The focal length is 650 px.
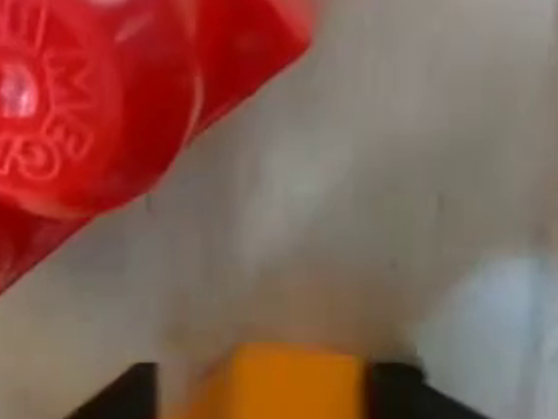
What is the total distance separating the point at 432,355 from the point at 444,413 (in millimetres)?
19

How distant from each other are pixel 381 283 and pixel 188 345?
3.3 cm

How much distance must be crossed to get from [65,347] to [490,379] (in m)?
0.070

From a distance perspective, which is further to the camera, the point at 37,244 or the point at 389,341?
the point at 389,341

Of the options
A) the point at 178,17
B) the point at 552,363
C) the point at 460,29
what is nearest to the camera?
the point at 178,17

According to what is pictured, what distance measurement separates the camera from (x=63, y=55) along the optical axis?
4.6 centimetres

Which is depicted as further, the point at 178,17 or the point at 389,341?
the point at 389,341

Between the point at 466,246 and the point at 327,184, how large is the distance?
0.069 feet

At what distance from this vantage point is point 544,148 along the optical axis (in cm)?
8.6

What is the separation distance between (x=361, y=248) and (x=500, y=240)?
0.060 feet

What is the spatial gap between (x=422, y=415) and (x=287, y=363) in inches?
0.93

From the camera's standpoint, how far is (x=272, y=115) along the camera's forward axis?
87 millimetres

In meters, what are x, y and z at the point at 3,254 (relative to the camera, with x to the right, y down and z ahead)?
(-0.028, 0.004, 0.063)

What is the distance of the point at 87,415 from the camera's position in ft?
0.255

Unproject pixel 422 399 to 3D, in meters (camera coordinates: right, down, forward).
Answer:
(0.019, 0.026, 0.088)

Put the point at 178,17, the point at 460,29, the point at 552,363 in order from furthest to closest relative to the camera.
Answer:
1. the point at 552,363
2. the point at 460,29
3. the point at 178,17

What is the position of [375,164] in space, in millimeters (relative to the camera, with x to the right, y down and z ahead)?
(12, -6, 88)

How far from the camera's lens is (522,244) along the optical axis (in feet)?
0.303

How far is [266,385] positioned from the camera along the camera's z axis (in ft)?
0.308

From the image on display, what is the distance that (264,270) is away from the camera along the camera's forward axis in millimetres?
98

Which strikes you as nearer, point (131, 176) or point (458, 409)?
point (131, 176)

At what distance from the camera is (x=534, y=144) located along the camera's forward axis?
0.086 m

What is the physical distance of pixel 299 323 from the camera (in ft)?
0.335
